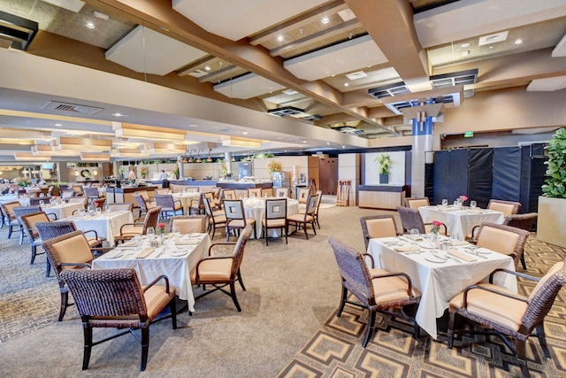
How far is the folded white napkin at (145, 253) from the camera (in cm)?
278.3
